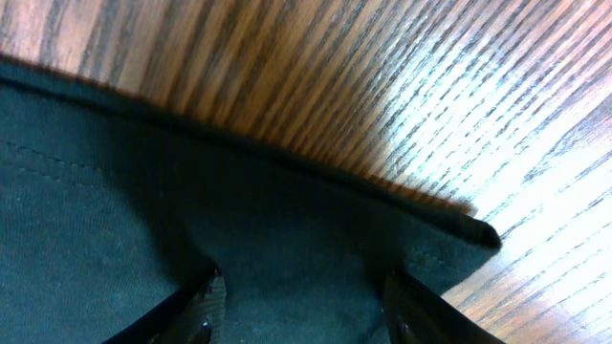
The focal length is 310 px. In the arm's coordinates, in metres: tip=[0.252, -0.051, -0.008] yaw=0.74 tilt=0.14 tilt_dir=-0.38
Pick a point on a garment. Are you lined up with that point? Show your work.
Garment: pixel (149, 200)
Where the gripper would land: (302, 284)
Gap right in the image ≈ -0.037 m
Gap up in the image ≈ 0.034 m
Image right, in the arm's axes = (cos(yaw), sin(yaw)) = (cos(0.74), sin(0.74)) = (0.738, 0.674)
Image up, in the arm's axes = (-sin(yaw), cos(yaw)) = (-0.674, 0.738)
Move = gap right * image right + gap up * image up = -0.037 * (0.738, 0.674) + 0.034 * (-0.674, 0.738) = (-0.050, 0.000) m
Target = tip + move = (0.252, -0.051) + (-0.050, 0.000) = (0.202, -0.051) m
Length of the move = sqrt((-0.050)^2 + 0.000^2) = 0.050 m
Lined up (within 0.02 m)? 0.050 >= 0.02, so no
